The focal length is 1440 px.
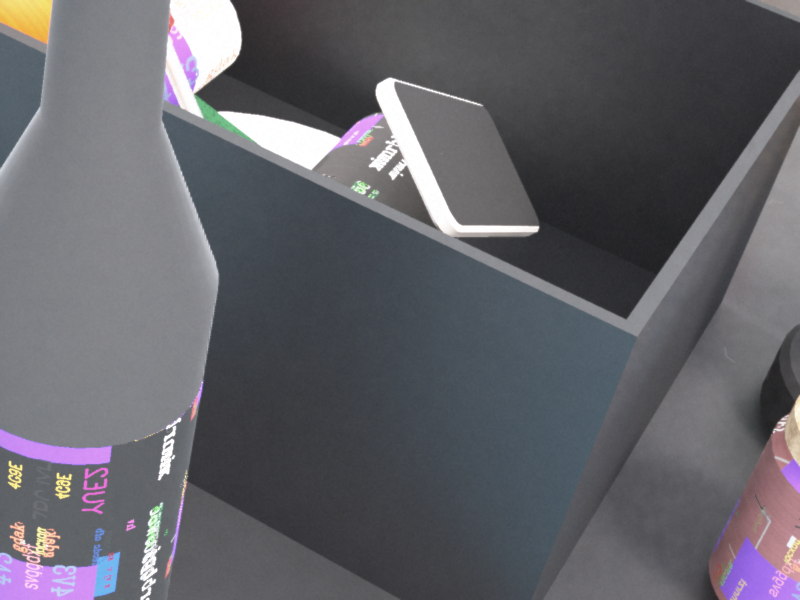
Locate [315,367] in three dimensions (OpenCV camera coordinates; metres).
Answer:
(-0.032, 0.026, 0.545)

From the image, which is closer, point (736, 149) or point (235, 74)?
point (736, 149)

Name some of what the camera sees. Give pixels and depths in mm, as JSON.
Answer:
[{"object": "phone", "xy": [457, 162], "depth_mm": 626}]

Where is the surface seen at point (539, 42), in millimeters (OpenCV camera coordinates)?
(75, -138, 768)

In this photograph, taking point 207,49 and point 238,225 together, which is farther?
point 207,49

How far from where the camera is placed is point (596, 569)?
622 millimetres

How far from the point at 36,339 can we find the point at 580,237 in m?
0.48

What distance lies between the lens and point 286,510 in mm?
592

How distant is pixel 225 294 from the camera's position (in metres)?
0.55

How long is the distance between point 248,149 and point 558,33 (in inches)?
11.77

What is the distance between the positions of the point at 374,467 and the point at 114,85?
236mm

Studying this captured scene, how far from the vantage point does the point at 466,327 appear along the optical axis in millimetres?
502

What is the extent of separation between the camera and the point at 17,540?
432 millimetres

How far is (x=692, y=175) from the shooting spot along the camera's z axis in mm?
764

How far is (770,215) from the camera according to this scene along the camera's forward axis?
34.87 inches

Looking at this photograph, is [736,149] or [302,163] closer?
[736,149]

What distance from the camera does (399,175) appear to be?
0.65 m

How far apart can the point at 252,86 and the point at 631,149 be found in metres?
0.24
